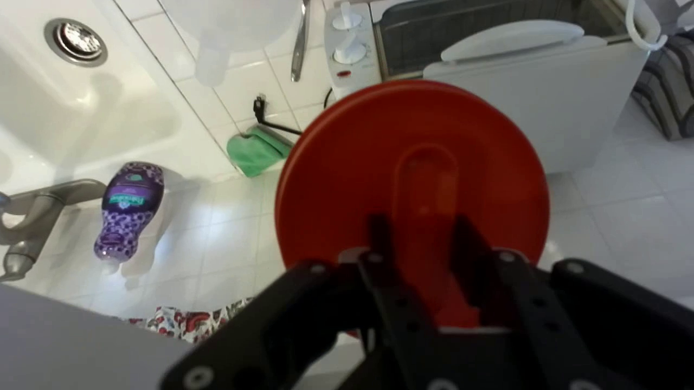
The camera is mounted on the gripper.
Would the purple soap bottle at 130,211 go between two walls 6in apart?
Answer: yes
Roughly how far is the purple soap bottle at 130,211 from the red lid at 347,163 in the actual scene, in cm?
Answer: My estimate is 71.4cm.
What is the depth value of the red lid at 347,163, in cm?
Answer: That's 15.3cm.
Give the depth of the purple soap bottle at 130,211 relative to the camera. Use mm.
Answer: 740mm or so.
